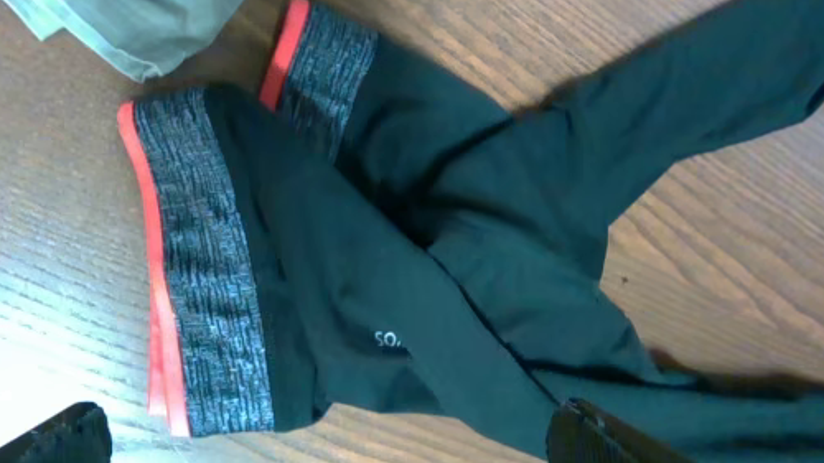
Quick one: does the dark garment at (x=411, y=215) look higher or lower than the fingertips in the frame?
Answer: The dark garment at (x=411, y=215) is higher in the frame.
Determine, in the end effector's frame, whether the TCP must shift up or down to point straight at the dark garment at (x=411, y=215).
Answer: It's down in the gripper's frame.
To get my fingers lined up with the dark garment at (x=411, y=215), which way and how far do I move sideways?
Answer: 4.0 cm right, approximately.
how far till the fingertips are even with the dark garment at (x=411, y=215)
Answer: Around 18.0 cm to go.
